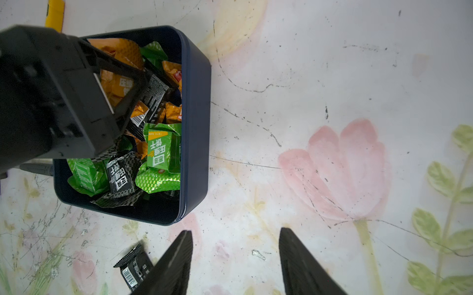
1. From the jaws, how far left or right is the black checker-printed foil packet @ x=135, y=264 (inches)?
left by 5.6
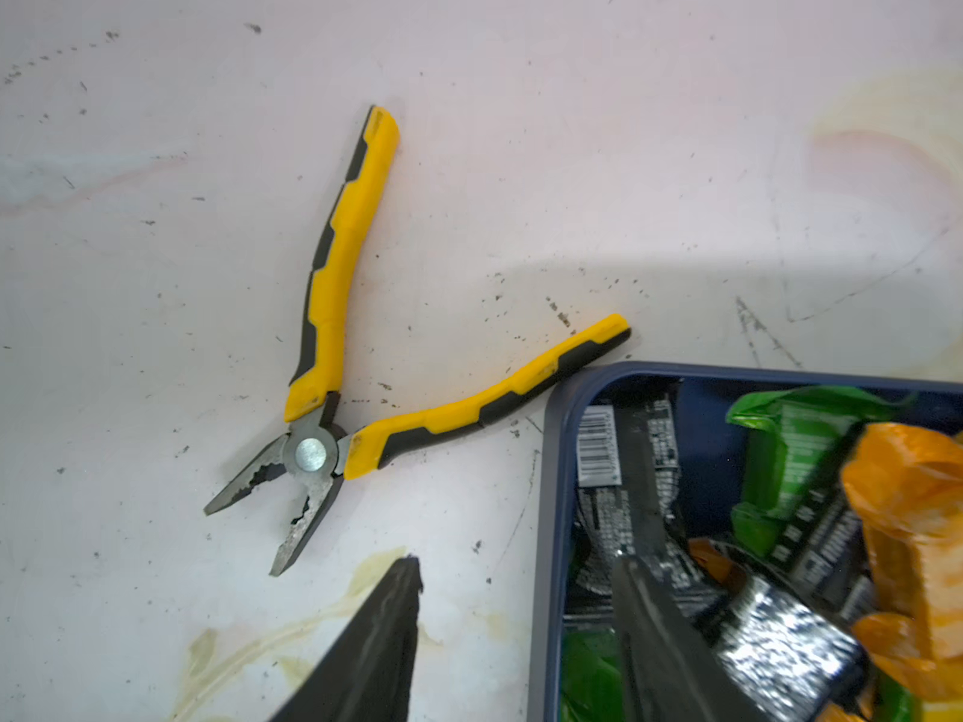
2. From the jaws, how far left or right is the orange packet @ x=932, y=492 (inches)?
right by 5.4
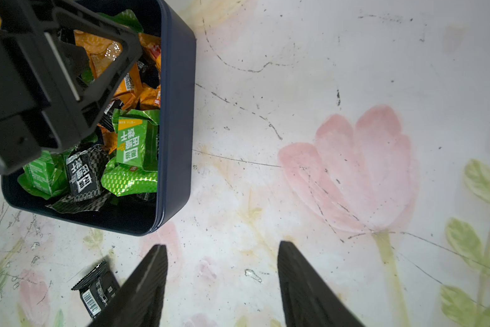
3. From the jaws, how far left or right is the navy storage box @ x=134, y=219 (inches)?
left by 3.2
